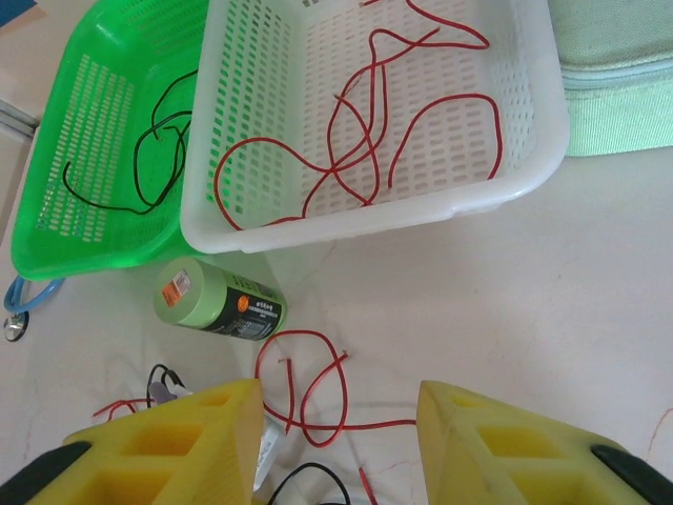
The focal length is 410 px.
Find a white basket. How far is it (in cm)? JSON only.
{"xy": [279, 58], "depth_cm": 43.2}
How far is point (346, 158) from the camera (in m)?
0.38
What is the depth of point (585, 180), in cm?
29.1
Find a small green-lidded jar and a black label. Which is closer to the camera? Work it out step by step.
Small green-lidded jar: at (200, 295), depth ≈ 28.1 cm
Black label: at (248, 316), depth ≈ 32.4 cm
Compare the depths: 28.1 < 32.4
Closer: small green-lidded jar
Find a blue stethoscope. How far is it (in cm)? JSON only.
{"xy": [15, 326], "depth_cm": 54.9}
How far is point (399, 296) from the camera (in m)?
0.33
